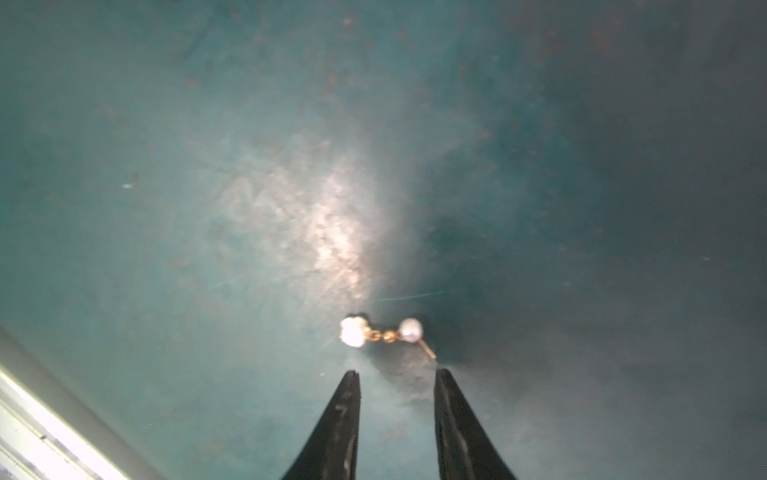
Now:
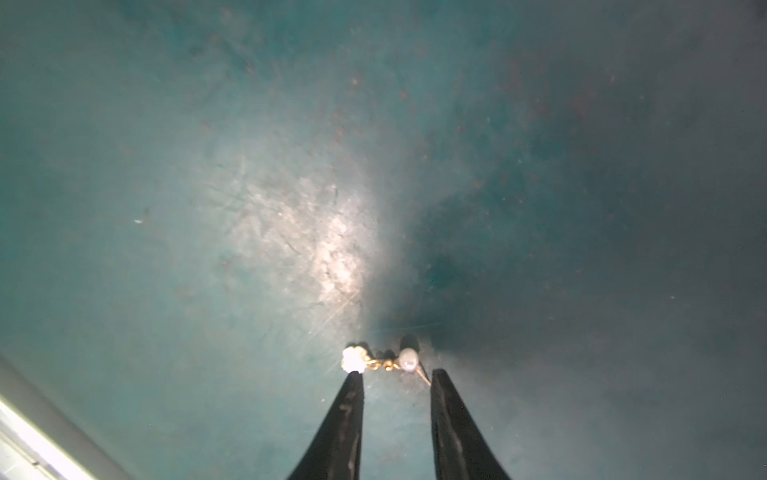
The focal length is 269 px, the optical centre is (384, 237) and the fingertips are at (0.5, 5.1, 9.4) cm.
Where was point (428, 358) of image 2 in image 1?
[432, 330]
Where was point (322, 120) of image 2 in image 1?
[313, 68]
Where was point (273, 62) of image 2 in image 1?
[260, 5]
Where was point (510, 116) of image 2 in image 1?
[520, 55]
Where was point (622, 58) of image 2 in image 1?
out of view
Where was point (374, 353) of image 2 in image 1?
[374, 324]
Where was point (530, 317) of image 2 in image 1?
[542, 283]
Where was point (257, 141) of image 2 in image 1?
[246, 95]
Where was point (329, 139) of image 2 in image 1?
[322, 89]
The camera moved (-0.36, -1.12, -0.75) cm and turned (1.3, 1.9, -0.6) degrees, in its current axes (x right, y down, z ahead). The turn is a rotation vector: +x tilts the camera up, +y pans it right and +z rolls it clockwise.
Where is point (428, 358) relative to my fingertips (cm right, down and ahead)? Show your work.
Match in image 1: (432, 330)
Lens distortion: small, but non-square pixels can throw off triangulation
Depth by eye: about 11.4 cm
Right of the camera: about 1.9 cm
Down from the camera: about 4.8 cm
Offset = (right, down, depth) - fingertips = (1.9, 4.8, 11.4) - (0.5, 5.1, 9.4) = (1.4, -0.3, 2.0) cm
Is that point where the fingertips would close? no
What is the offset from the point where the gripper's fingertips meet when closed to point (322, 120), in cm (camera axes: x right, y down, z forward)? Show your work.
Match in image 1: (313, 68)
Lens distortion: small
With the camera's turn undone = (313, 68) rotated by (-1.3, -1.9, 0.6) degrees = (306, 74)
Disparity in y = 74 - 120 = -46 px
Pixels from centre = 74 - 237 = -163 px
Depth = (focal length * move down - pixels from centre * move ahead) / disparity = (269 * (-1.12) - (-163) * (-0.75)) / (-46) = (-301.28 - 122.25) / (-46) = -423.53 / (-46) = 9.2 cm
Right of the camera: about -2.1 cm
Down from the camera: about -3.7 cm
Offset = (right, down, depth) - fingertips = (-2.1, -3.7, 9.2) - (0.5, 5.1, 9.4) = (-2.6, -8.8, -0.2) cm
Is that point where the fingertips would close? no
